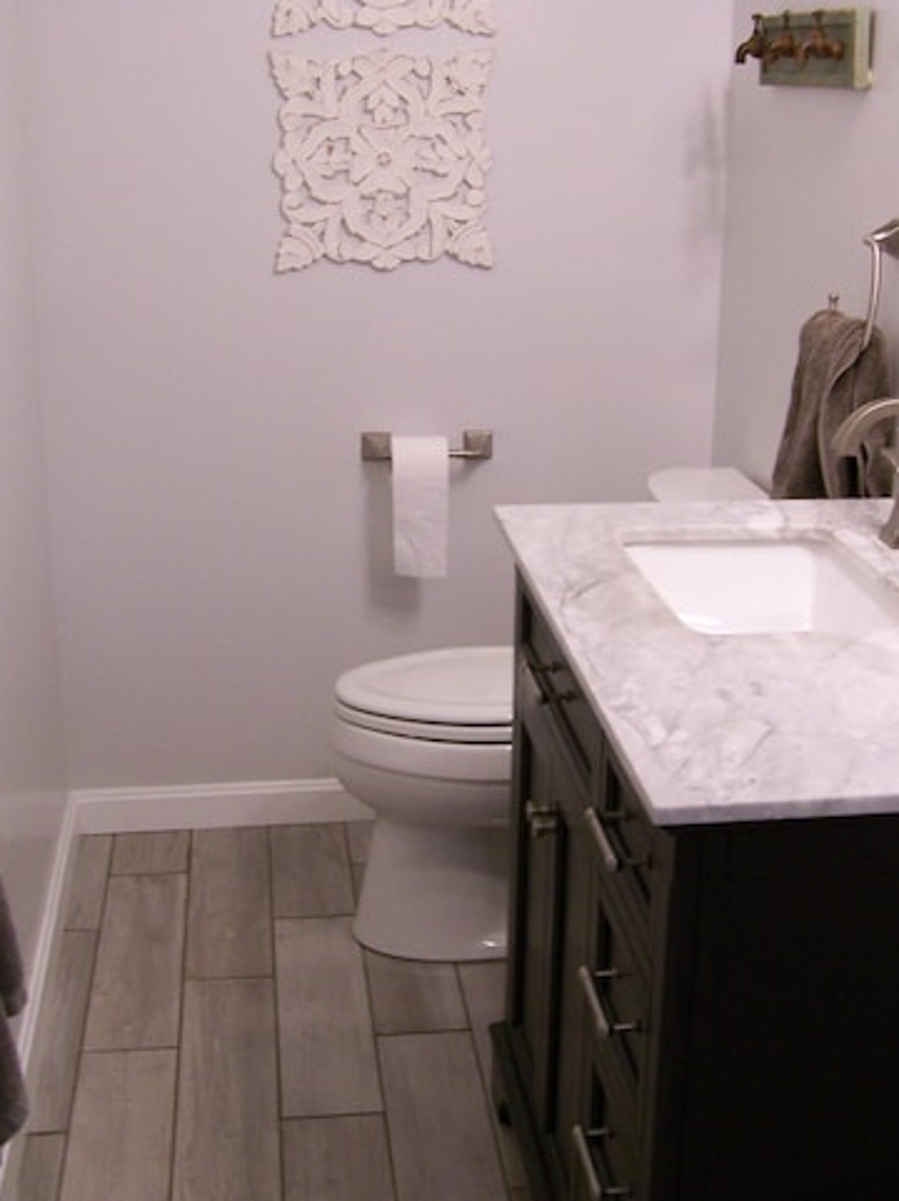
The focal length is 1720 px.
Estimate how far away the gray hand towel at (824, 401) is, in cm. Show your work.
Edges: (836, 309), (826, 499)
Actual span ≈ 25.2 cm
Apparent span = √((836 - 826)² + (499 - 309)²) = 190 px
Distance = focal length × actual span / apparent span = 1720 × 25.2 / 190 = 228.1 cm
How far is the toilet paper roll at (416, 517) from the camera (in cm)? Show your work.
Edges: (420, 436), (420, 579)
Actual span ≈ 24.9 cm
Apparent span = 579 - 436 = 143 px
Distance = focal length × actual span / apparent span = 1720 × 24.9 / 143 = 299.5 cm
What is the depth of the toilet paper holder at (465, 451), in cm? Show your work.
Edges: (360, 447), (493, 446)
Actual span ≈ 23.6 cm
Apparent span = √((493 - 360)² + (447 - 446)²) = 133 px
Distance = focal length × actual span / apparent span = 1720 × 23.6 / 133 = 305.2 cm
